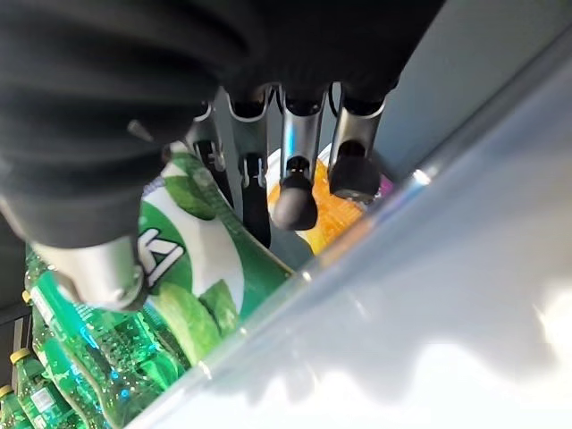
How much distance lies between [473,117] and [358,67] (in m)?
0.18

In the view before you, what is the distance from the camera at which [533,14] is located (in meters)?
0.20

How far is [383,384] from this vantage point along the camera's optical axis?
0.14 m

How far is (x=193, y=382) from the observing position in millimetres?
157

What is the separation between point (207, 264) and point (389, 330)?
86 mm

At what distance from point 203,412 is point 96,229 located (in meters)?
0.14

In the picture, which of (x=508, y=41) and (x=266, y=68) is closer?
(x=266, y=68)

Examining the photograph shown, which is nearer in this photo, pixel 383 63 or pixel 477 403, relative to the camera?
pixel 383 63

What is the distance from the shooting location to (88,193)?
0.197ft

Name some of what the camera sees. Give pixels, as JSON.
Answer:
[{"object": "jar", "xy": [196, 278]}]

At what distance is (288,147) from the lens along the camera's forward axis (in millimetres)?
120

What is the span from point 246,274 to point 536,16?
28.1cm

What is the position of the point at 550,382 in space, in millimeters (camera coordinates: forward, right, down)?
(125, 126, 70)

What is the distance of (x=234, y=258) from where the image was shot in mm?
126

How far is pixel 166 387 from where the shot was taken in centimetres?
17.2

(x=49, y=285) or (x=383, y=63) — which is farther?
(x=49, y=285)

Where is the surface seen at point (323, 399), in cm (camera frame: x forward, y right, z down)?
(15.3, 2.7, 9.2)

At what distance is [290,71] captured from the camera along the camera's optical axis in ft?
0.23
